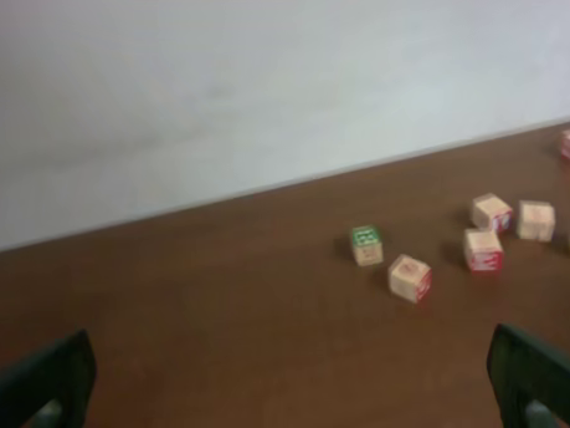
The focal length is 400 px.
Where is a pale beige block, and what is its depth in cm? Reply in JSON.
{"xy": [410, 271], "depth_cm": 41.4}
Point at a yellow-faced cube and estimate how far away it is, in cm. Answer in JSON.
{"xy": [537, 212], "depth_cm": 44.8}
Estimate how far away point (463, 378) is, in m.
0.345
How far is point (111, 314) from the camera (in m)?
0.485
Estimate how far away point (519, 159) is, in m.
0.585
